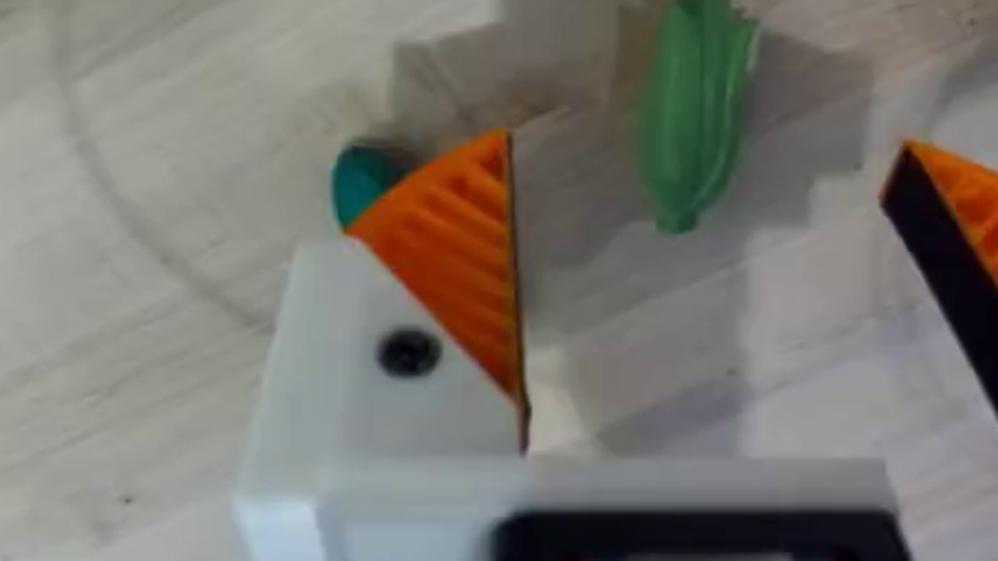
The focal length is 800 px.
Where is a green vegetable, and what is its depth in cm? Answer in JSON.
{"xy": [707, 36], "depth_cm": 28.8}
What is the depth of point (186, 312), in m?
0.327
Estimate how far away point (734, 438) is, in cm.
33.9
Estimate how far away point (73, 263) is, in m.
0.324
